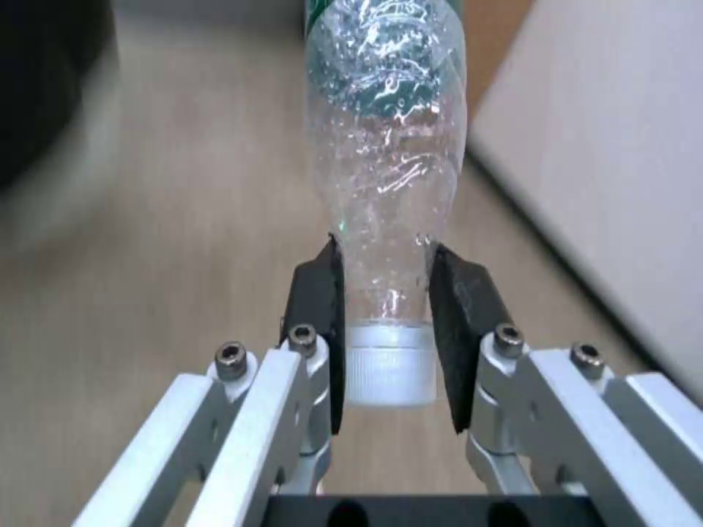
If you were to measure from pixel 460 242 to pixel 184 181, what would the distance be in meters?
0.566

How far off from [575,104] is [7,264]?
1.072 m

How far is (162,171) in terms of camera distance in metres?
0.545

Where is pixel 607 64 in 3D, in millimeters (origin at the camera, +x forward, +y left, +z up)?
(810, -578, 342)

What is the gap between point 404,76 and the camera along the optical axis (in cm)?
11.5

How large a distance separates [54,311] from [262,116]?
1.495ft

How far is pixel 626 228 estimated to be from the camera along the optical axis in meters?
0.834

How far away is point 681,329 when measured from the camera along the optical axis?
2.616 feet

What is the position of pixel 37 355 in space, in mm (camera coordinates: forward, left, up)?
(357, 318, -68)

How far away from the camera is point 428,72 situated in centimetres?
11.5

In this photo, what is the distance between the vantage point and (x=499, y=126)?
99.1cm

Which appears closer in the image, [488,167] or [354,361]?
[354,361]

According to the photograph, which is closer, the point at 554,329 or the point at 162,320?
the point at 162,320

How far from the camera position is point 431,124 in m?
0.116

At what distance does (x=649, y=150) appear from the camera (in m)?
0.784

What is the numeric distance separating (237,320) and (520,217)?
2.693 ft

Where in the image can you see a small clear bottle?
(385, 133)

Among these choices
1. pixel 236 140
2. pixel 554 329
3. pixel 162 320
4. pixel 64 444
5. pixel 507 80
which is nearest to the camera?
pixel 64 444
